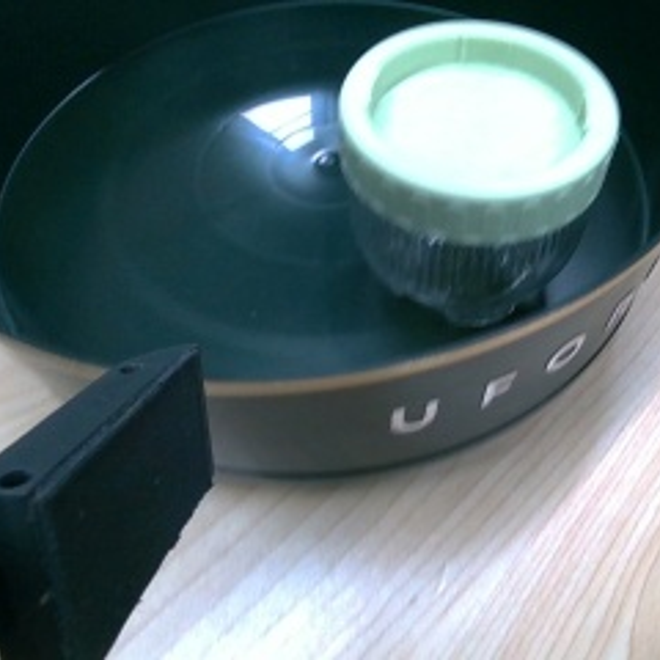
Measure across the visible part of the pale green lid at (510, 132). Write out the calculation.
Actual size: about 7.6 cm
Endpoints: (342, 132), (617, 132)
Size in pixels = 617 - 342 = 275 px
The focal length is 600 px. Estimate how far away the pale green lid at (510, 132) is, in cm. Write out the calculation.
Depth = focal length * actual size / size in pixels = 600 * 7.6 / 275 = 16.6 cm
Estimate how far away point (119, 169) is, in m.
0.26
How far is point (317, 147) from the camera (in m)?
0.27
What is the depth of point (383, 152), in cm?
15.9
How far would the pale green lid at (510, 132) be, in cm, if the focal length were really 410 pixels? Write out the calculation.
Depth = focal length * actual size / size in pixels = 410 * 7.6 / 275 = 11.3 cm
